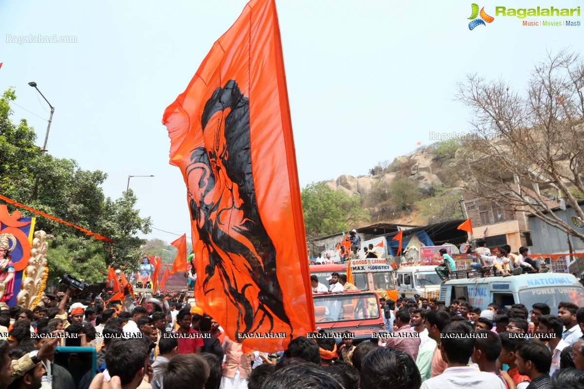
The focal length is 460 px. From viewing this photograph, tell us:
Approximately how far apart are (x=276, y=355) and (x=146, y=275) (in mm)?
20617

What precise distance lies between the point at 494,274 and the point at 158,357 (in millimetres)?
7852

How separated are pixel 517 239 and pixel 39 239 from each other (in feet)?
96.6

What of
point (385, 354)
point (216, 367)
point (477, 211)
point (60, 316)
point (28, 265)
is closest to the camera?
point (385, 354)

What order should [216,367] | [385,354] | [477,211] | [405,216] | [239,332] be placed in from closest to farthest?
[385,354] → [216,367] → [239,332] → [477,211] → [405,216]

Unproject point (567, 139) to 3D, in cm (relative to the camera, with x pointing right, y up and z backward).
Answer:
(1062, 213, -1778)

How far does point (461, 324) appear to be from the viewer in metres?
3.67

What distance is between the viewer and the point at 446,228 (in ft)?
127

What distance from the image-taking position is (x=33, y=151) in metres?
18.1

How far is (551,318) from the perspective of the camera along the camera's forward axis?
4820mm

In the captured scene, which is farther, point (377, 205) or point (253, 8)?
point (377, 205)

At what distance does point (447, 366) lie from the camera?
3.97 metres

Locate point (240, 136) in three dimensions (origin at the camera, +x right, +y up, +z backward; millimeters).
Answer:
(-504, 566, -4531)

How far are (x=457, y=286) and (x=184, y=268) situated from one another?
937 centimetres

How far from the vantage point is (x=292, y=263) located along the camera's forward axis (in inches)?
156

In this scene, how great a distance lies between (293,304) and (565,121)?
17616 millimetres

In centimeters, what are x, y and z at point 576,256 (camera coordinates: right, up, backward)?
(1346, -295, -2180)

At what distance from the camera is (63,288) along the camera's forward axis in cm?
1869

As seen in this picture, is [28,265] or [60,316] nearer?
[60,316]

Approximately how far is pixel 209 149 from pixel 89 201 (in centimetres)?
1962

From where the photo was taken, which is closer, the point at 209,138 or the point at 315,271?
the point at 209,138

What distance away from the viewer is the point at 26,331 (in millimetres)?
5148

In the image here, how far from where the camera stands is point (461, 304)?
8.52 metres
